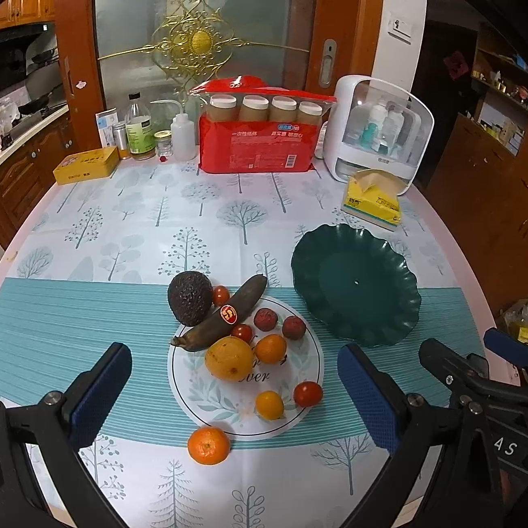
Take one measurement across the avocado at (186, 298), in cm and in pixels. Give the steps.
Real span ≈ 5.5 cm
Edge pixels: (167, 298), (211, 298)
Span in the image = 211 - 167 = 44 px
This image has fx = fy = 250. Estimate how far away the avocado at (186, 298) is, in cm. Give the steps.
Distance = focal length × real span / span in the image = 250 × 5.5 / 44 = 31.2 cm
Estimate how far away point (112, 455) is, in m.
0.217
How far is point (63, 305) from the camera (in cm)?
33.6
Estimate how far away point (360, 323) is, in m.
0.331
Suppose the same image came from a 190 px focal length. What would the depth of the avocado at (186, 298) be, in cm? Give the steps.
Distance = focal length × real span / span in the image = 190 × 5.5 / 44 = 23.8 cm
